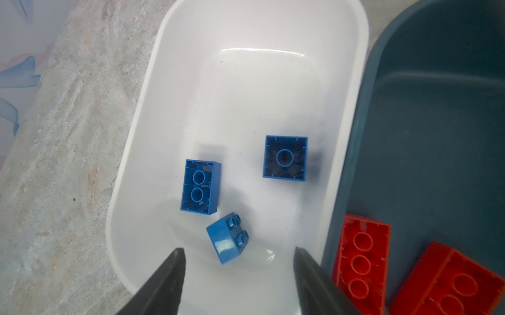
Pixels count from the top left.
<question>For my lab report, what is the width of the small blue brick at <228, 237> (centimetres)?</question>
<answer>3.3 centimetres</answer>
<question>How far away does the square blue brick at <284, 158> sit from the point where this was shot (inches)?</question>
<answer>5.5 inches</answer>
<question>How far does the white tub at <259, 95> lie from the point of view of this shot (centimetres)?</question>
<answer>19.0 centimetres</answer>
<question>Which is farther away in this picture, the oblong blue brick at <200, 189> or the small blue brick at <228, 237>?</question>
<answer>the oblong blue brick</answer>
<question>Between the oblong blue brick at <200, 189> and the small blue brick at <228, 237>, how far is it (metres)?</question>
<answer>0.053 metres</answer>
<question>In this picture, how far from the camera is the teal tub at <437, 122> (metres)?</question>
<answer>0.147 metres</answer>
